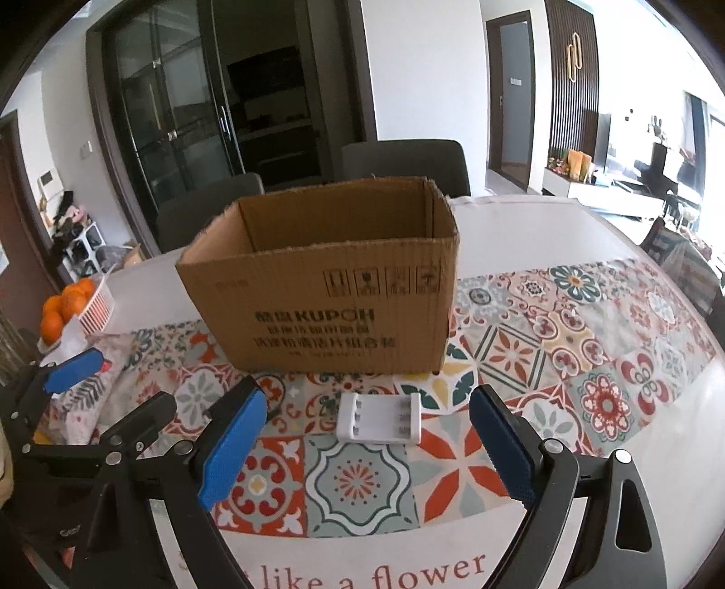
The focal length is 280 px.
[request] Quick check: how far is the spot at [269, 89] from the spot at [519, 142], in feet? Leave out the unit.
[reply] 10.1
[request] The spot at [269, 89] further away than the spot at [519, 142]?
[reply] No.
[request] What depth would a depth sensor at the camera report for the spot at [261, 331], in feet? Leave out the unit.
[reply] 0.8
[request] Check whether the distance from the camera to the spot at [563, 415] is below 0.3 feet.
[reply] No.
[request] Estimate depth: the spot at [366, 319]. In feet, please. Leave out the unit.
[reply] 0.7
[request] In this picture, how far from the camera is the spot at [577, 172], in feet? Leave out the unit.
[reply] 5.6
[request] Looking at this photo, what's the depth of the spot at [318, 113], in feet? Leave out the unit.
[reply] 4.1
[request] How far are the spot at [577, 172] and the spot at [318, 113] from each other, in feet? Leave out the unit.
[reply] 7.1
